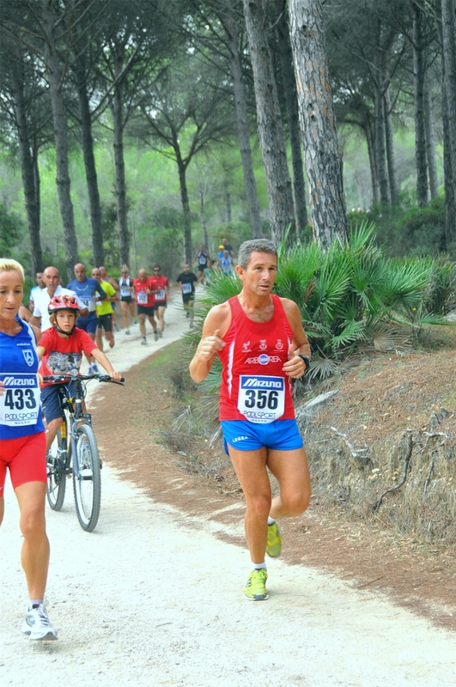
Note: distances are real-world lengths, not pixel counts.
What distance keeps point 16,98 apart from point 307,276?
74.4 feet

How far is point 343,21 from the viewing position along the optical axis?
25.6m

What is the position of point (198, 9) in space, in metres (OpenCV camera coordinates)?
(-0.84, -9.59, 23.53)

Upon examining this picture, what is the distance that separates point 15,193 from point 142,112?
34.4m

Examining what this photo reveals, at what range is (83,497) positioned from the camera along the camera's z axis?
6.86 metres

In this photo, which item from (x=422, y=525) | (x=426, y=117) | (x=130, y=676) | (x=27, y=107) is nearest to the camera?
(x=130, y=676)

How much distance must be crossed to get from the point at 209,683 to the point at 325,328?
18.9 ft

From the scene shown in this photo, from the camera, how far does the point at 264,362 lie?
461 cm

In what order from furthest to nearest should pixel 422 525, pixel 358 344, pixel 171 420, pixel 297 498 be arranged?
1. pixel 171 420
2. pixel 358 344
3. pixel 422 525
4. pixel 297 498

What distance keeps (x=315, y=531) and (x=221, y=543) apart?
72 cm

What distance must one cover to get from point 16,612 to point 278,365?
6.95 feet

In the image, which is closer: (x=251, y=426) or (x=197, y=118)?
(x=251, y=426)

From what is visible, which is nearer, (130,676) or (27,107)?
(130,676)

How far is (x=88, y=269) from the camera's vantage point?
1601 inches

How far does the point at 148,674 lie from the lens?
381 centimetres

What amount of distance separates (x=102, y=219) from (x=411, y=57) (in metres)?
17.8

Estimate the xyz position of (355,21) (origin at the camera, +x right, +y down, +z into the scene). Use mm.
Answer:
(4058, -10199, 26031)

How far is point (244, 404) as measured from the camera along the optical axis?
464 cm

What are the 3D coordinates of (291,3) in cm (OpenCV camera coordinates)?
(84, -450, 1088)

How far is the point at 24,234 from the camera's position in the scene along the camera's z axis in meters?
44.5

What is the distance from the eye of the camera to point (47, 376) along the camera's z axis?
6898 millimetres

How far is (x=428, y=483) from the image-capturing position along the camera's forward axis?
19.0 feet

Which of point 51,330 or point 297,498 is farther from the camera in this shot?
point 51,330
